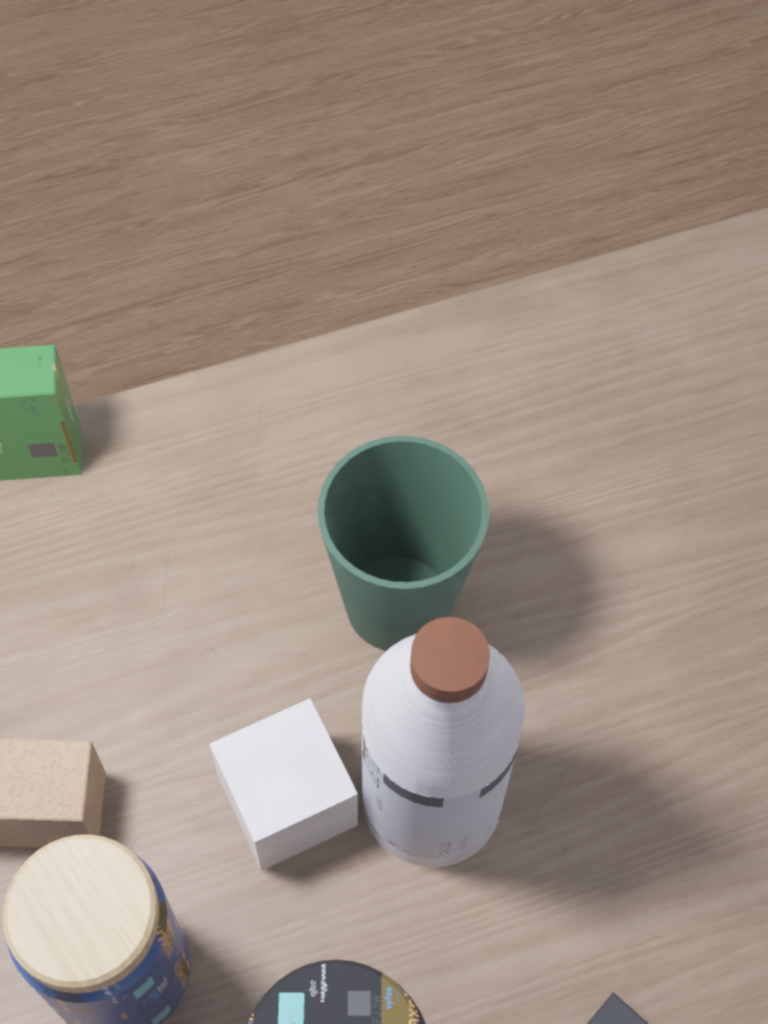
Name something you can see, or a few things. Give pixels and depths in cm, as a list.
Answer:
- jar (96, 934): 62.6 cm
- cube (285, 784): 72.7 cm

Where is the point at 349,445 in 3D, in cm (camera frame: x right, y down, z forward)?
(-1.8, -3.5, 86.3)

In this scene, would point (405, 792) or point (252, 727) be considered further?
point (252, 727)

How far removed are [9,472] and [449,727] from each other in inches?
12.73

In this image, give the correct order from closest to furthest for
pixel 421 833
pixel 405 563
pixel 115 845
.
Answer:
pixel 115 845
pixel 421 833
pixel 405 563

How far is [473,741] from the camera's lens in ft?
2.09

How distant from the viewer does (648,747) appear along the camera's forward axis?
0.79 meters

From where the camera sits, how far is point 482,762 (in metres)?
0.65

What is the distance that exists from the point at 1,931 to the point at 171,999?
0.308 ft

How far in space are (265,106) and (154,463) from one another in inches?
50.21

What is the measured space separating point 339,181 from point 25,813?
137.7 centimetres

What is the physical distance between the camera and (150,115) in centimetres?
202.9

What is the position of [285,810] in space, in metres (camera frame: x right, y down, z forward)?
(-0.044, 0.132, 0.722)

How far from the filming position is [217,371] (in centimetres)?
88.3

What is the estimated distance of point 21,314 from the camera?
1.89m

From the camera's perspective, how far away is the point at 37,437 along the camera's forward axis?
814mm

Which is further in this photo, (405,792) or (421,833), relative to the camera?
(421,833)

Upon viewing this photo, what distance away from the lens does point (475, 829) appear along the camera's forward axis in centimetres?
72.2
